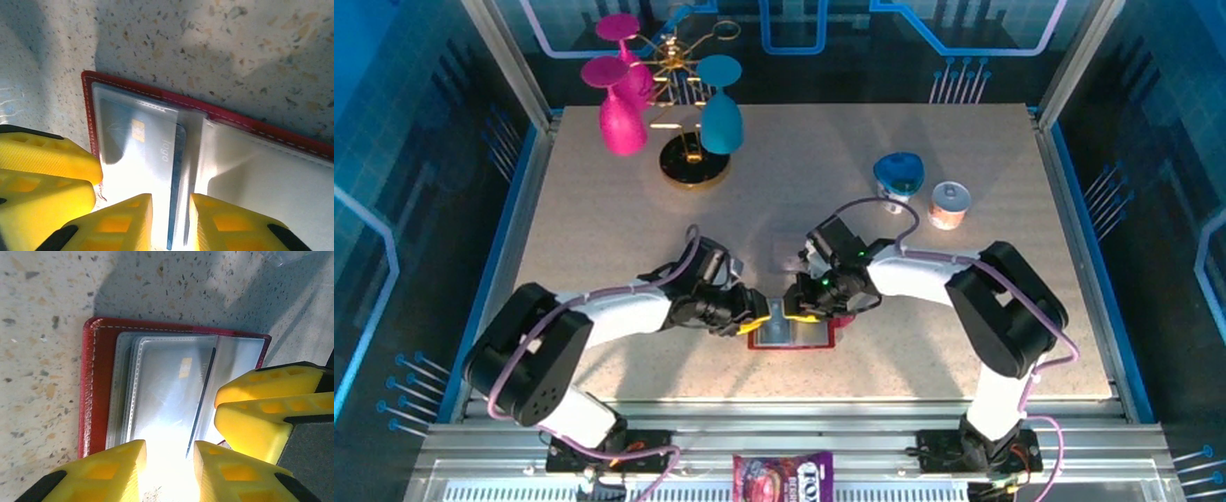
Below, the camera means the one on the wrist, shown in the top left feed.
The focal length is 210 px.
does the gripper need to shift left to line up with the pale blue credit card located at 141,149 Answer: Yes.
